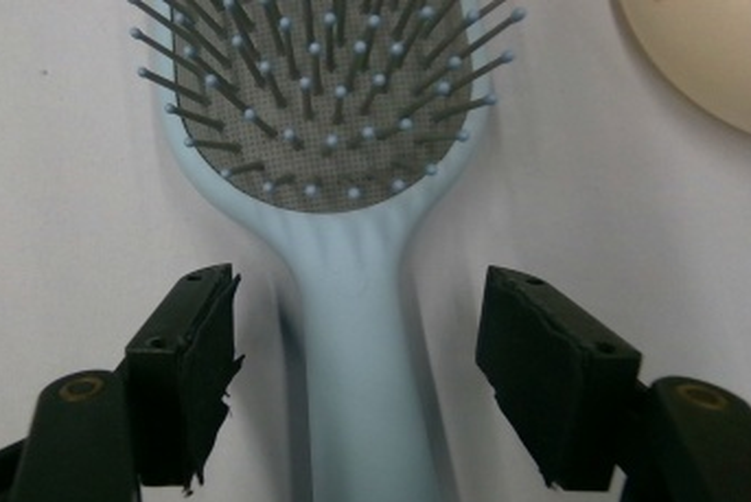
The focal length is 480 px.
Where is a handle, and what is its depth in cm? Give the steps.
Pixel: (377, 487)
Edges: (309, 400), (416, 392)
Apparent size = sqrt((416 - 309)^2 + (400 - 392)^2) = 107 px
True size: about 1.9 cm
Depth = focal length * true size / apparent size = 480 * 1.9 / 107 = 8.5 cm
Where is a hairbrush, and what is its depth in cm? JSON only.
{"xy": [329, 97], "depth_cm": 8.3}
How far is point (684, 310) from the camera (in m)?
0.112
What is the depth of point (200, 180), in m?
0.087
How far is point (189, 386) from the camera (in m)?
0.067
